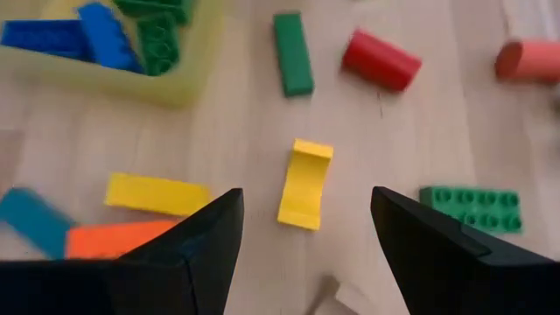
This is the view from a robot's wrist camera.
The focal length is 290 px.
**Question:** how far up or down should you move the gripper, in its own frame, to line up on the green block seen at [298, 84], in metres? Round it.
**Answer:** Up: 0.03 metres

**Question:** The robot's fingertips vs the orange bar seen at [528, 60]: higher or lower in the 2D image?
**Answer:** Lower

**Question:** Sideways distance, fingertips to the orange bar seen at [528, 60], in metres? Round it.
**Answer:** Right: 0.19 metres

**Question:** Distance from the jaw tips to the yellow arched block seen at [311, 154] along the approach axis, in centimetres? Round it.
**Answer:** 10 centimetres

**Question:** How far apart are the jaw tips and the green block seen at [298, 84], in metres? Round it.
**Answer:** 0.15 metres

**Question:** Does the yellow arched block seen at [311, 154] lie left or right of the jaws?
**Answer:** Right

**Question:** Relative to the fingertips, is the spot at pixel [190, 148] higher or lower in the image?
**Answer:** Higher

